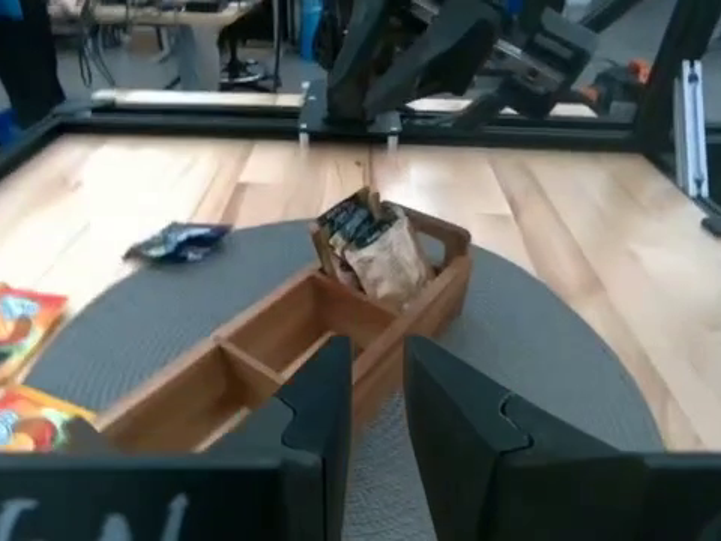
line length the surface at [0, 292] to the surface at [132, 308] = 10 cm.
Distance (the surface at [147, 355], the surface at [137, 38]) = 424 cm.
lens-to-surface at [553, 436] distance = 6 cm.
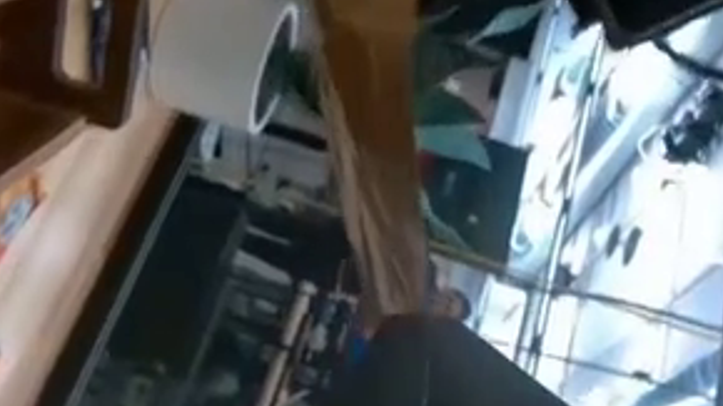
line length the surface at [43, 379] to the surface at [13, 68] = 27 cm.
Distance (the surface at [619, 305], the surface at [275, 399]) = 164 cm.
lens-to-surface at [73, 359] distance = 54 cm.
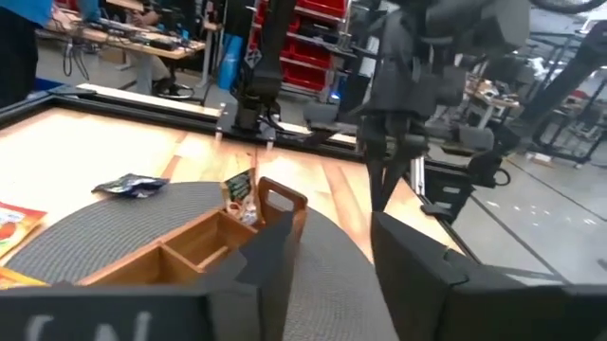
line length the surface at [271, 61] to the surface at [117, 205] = 36 cm.
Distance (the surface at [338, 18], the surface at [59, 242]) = 406 cm.
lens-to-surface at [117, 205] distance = 37 cm.
